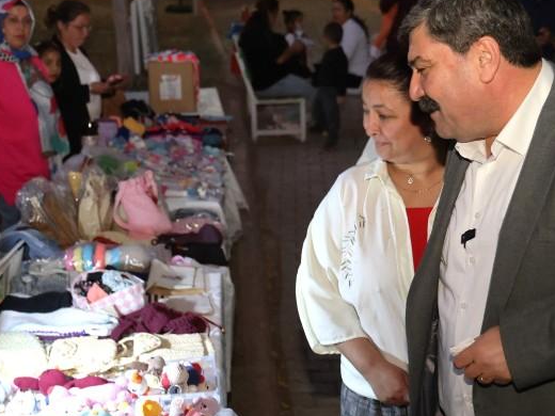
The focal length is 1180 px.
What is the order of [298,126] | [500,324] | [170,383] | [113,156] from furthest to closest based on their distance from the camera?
[298,126] → [113,156] → [170,383] → [500,324]

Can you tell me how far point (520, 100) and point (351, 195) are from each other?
96 cm

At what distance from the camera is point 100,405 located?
4181mm

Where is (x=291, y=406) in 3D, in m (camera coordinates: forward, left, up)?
(6.33, -0.08, -1.06)

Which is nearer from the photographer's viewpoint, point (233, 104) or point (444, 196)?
point (444, 196)

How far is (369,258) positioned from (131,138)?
223 inches

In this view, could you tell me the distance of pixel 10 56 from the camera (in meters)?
6.45

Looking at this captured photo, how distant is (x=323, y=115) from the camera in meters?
12.9

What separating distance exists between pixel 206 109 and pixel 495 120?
29.0 ft

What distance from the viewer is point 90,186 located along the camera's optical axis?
6281 millimetres

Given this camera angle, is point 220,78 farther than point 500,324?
Yes

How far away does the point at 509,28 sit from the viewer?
8.28 ft

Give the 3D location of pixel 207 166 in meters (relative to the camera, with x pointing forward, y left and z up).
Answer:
(8.42, 0.50, 0.29)

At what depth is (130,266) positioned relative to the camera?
5.57 m

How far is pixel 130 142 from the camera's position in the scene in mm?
8663

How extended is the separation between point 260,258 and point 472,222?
611 cm

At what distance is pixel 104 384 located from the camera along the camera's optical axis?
4.34 meters

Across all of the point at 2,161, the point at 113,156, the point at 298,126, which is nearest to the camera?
the point at 2,161

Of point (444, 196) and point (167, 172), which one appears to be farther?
point (167, 172)

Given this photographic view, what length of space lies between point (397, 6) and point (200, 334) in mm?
7449

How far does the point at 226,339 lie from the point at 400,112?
8.11 ft

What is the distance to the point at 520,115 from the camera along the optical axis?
2.59 m

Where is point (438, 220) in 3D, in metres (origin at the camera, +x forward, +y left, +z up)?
(2.85, -0.39, -0.03)
